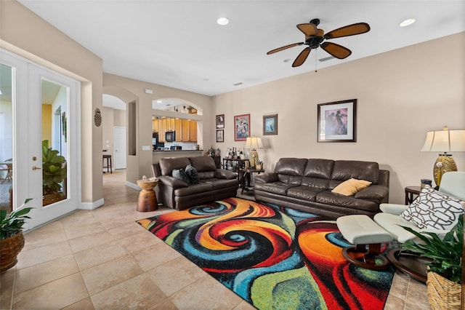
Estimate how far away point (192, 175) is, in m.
4.273
